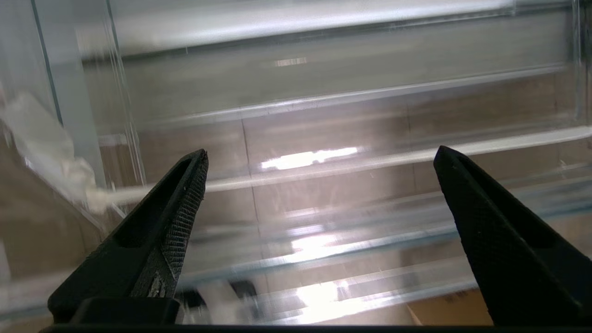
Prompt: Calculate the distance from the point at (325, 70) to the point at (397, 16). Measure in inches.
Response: 3.4

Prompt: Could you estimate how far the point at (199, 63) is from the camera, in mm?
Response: 295

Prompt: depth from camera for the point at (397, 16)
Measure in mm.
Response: 297

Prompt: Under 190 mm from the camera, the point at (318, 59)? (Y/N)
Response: N

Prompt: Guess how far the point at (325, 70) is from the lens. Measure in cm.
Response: 30.6

